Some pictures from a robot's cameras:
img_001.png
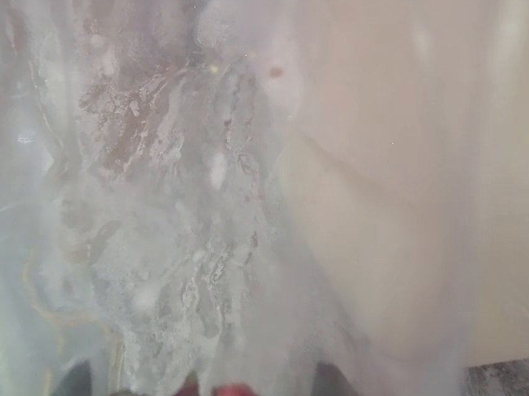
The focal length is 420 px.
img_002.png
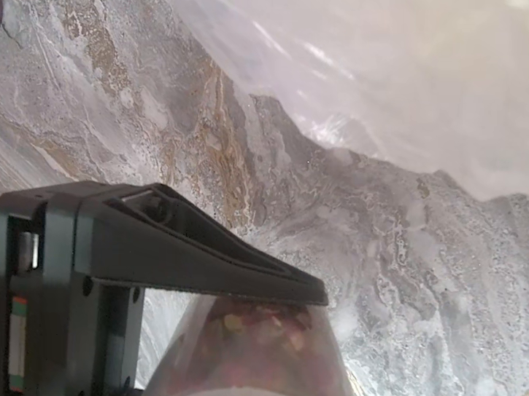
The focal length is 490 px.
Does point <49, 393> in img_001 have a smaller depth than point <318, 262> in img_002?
Yep

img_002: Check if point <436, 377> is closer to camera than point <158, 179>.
Yep

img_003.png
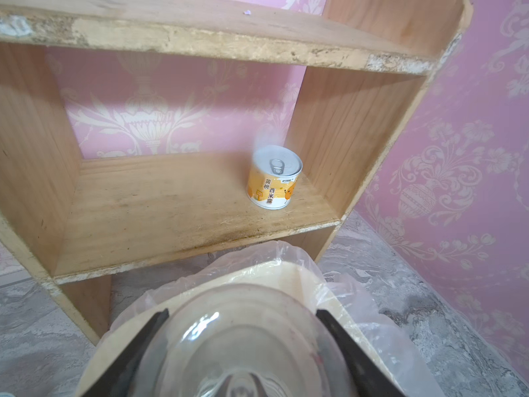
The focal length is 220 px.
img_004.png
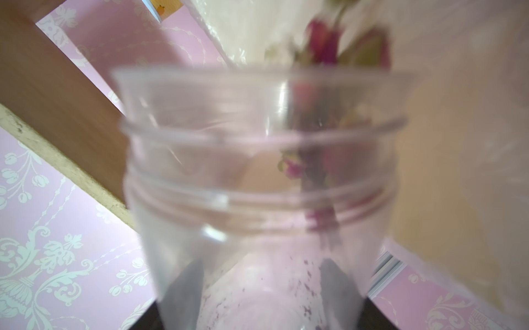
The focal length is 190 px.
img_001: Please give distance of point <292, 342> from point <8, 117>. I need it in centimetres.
Approx. 29.1 cm

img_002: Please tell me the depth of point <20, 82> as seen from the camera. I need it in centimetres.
Approx. 47.0 cm

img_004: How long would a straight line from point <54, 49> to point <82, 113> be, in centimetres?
Approx. 14.7 cm

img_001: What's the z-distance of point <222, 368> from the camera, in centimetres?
Approx. 28.8 cm

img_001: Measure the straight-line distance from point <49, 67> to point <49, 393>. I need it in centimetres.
Approx. 26.4 cm

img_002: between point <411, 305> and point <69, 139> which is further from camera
Point <69, 139>

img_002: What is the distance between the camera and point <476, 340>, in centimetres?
Approx. 28.2 cm

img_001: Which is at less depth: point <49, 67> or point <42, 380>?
Point <42, 380>

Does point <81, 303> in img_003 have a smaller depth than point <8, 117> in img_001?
Yep

